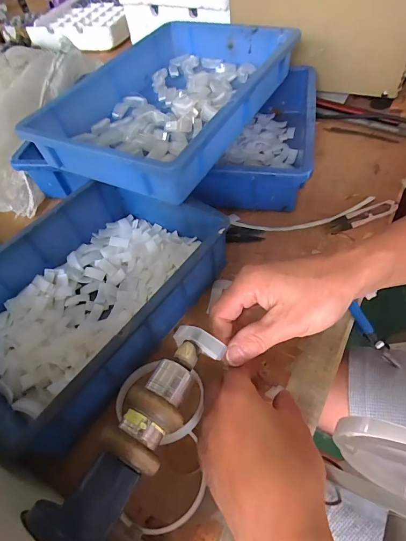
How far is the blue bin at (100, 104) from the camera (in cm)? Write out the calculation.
Edges: (51, 195), (297, 28)
Actual size ≈ 43.1 cm
Apparent size = √((297 - 51)² + (195 - 28)²) = 297 px
Focal length ≈ 330 px
Distance from the camera = focal length · actual size / apparent size = 330 · 43.1 / 297 = 47.9 cm
